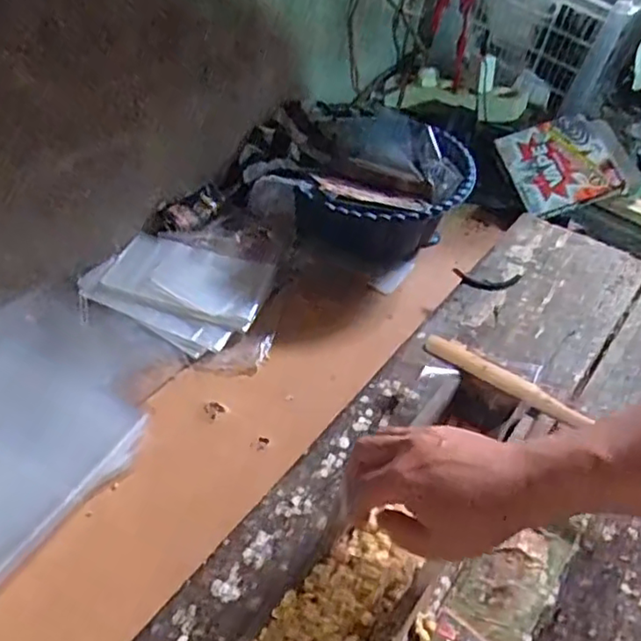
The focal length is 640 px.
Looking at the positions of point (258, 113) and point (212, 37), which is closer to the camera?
point (212, 37)

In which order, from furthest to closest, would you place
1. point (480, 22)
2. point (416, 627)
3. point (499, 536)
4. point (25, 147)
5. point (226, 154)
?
point (480, 22) → point (226, 154) → point (25, 147) → point (416, 627) → point (499, 536)

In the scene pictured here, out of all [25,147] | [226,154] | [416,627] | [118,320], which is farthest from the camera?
[226,154]

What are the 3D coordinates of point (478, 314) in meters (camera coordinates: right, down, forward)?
(0.180, -0.007, 0.727)

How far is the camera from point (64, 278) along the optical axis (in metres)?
0.747

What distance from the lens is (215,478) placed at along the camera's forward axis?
0.604 metres

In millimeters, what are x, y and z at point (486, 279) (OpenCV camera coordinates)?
(200, -49, 765)

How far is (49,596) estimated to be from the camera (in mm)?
510

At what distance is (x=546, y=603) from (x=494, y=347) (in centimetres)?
26.6

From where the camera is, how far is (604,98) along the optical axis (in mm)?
1020

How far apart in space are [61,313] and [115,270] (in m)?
0.079

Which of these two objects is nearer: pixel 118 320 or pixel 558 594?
pixel 558 594

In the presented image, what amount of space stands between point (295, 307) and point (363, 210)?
14.3 centimetres

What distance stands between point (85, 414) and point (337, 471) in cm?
26.3

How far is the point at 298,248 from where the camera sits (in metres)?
0.819

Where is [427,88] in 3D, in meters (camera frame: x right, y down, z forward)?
(0.175, -0.381, 1.044)

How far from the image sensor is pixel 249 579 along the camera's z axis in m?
0.513

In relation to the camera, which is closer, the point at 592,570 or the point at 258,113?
the point at 592,570

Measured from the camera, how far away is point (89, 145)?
666 mm

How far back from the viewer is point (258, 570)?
518mm

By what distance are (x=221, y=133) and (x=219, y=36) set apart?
0.403ft

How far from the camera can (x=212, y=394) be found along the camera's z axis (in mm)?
667

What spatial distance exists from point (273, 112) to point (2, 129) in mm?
387
